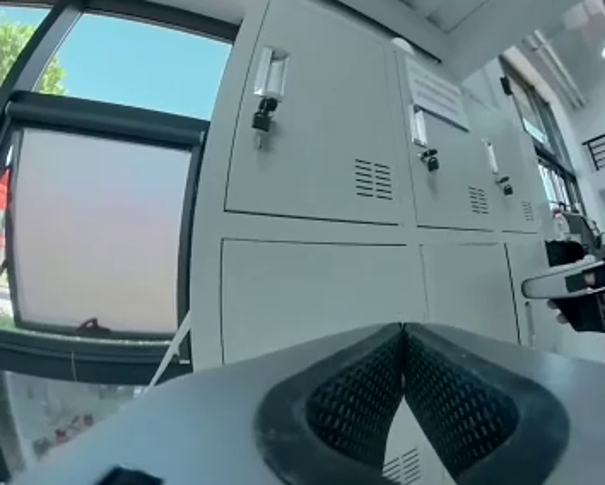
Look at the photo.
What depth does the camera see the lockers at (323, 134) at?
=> ~370 millimeters
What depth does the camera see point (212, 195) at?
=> ~306 millimeters
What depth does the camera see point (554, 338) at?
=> ~514 millimeters
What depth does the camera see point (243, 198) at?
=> ~317 millimeters
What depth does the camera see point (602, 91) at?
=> ~2634 millimeters
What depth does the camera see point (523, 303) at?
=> ~477 millimeters
